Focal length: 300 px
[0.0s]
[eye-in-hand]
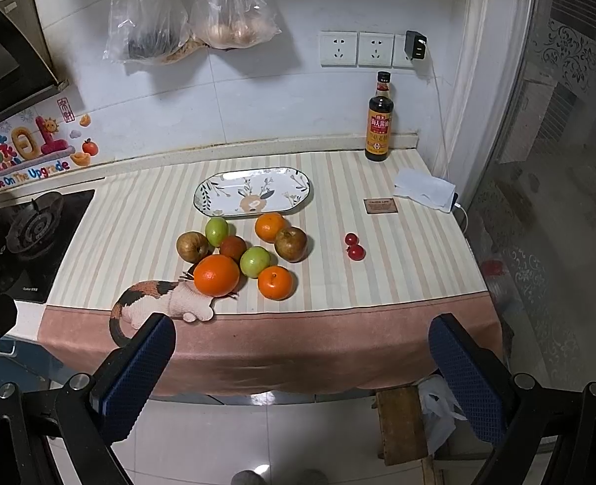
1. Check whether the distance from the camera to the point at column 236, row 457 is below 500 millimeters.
nope
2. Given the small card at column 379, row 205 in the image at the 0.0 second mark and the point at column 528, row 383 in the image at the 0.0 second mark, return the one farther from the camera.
small card at column 379, row 205 in the image at the 0.0 second mark
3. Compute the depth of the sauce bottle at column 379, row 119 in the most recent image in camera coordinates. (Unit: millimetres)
693
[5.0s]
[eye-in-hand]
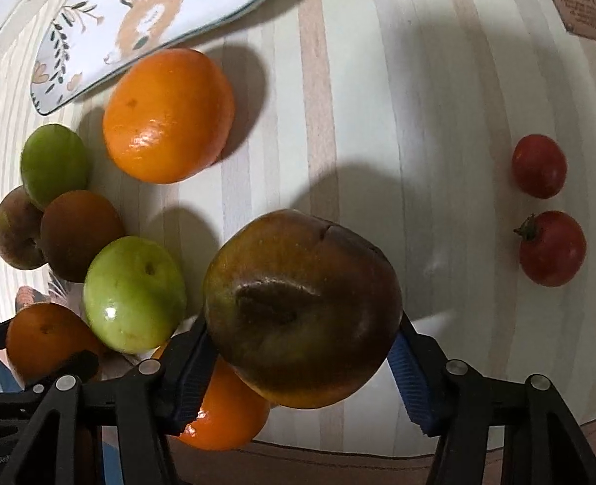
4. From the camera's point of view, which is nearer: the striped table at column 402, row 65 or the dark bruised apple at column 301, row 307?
dark bruised apple
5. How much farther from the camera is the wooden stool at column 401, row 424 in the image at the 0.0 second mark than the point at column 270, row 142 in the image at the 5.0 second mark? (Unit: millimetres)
696
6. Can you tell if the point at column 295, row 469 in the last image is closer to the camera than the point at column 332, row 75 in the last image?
nope
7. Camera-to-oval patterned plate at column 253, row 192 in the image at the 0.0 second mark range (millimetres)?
727
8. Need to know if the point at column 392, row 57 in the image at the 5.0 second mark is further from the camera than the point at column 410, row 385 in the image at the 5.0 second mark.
yep
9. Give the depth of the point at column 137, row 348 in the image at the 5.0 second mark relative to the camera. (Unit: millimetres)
127
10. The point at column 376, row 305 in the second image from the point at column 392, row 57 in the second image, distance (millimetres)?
110
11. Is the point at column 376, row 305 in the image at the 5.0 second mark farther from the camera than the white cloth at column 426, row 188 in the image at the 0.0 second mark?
nope
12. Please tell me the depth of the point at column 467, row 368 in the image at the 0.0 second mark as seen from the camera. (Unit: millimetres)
79
